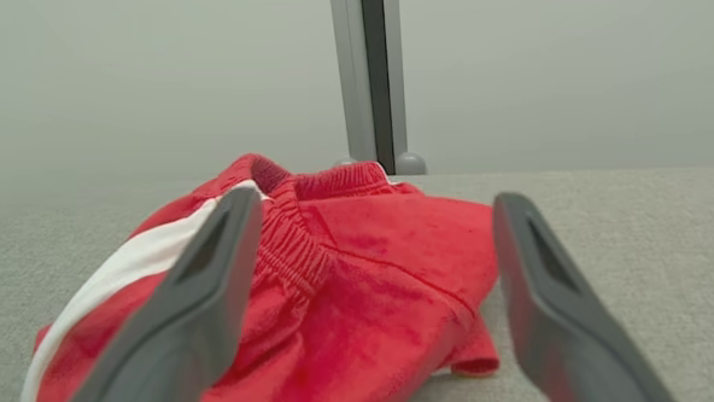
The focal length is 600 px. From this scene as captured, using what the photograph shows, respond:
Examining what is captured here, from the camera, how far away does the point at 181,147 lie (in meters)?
0.78

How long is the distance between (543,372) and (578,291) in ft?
0.04

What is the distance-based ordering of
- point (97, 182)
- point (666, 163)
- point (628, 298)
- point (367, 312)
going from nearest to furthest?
point (367, 312) < point (628, 298) < point (666, 163) < point (97, 182)

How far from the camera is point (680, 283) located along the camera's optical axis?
0.29 meters

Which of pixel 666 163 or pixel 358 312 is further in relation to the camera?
pixel 666 163

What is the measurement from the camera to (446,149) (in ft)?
2.44

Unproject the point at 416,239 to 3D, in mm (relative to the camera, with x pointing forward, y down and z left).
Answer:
(240, 15, -25)

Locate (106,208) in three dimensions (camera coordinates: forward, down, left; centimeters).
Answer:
(44.7, 0.5, 18.6)

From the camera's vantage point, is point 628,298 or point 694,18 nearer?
point 628,298

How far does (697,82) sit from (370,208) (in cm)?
57.5

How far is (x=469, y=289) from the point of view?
0.766 feet

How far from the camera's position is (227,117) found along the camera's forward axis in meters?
0.76

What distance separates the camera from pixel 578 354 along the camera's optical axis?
74 millimetres

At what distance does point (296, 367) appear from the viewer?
0.21 m

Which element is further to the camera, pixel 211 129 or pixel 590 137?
pixel 211 129

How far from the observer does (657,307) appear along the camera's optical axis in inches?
10.94

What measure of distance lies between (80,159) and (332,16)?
1.325 feet

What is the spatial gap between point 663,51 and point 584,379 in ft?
2.24

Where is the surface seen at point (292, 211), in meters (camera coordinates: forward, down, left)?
(0.250, 0.004, 0.027)

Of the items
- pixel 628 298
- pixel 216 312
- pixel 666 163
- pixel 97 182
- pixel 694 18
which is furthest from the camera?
pixel 97 182

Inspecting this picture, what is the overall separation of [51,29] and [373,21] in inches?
15.68

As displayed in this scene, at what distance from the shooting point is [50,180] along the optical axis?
83.0cm

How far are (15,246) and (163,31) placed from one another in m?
0.39
